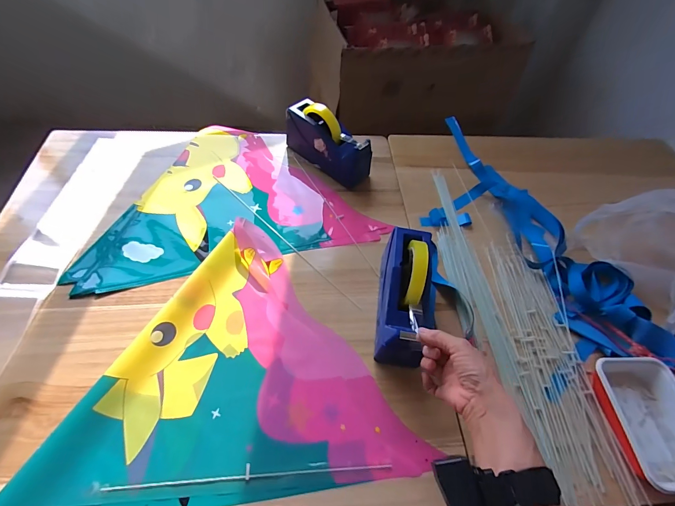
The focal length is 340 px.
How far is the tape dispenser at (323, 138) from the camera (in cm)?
74.0
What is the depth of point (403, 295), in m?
0.503
